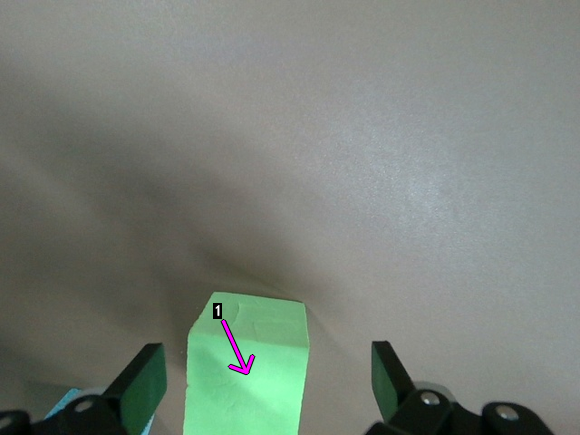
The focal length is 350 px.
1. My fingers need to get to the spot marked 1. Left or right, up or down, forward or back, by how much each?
1.1 cm to the left; 1.6 cm down; 0.6 cm forward
